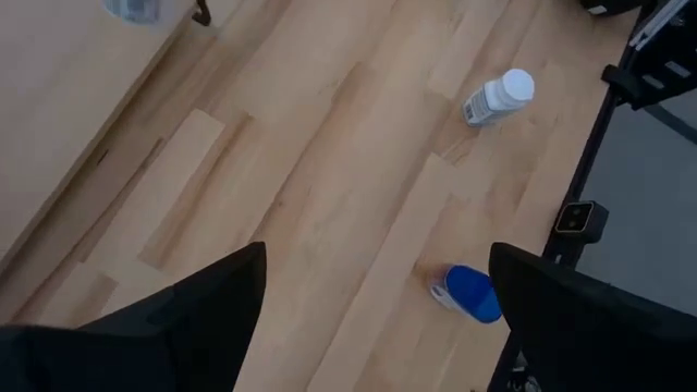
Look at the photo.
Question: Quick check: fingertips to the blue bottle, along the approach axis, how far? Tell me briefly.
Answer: Roughly 20.2 cm ahead of the tips.

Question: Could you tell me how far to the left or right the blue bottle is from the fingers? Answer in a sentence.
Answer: That's 10.8 cm right.

